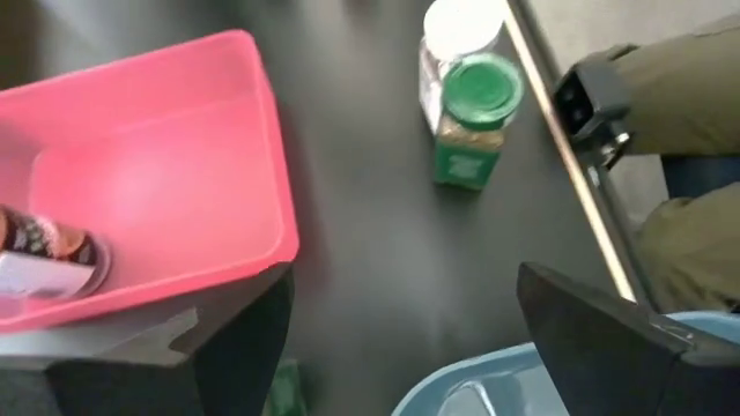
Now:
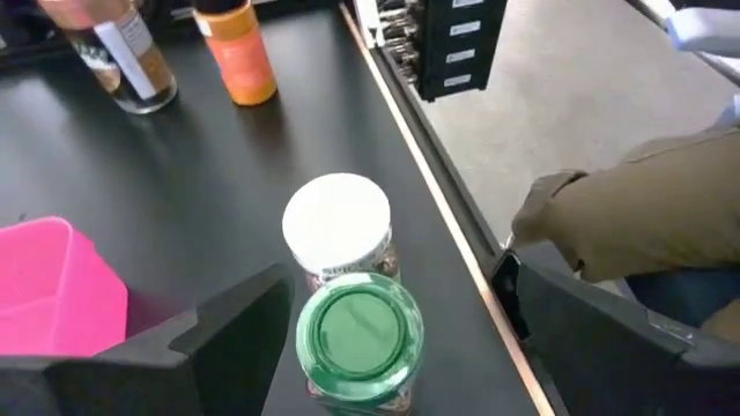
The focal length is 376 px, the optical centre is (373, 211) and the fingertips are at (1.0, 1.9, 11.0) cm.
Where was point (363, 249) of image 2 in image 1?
[479, 41]
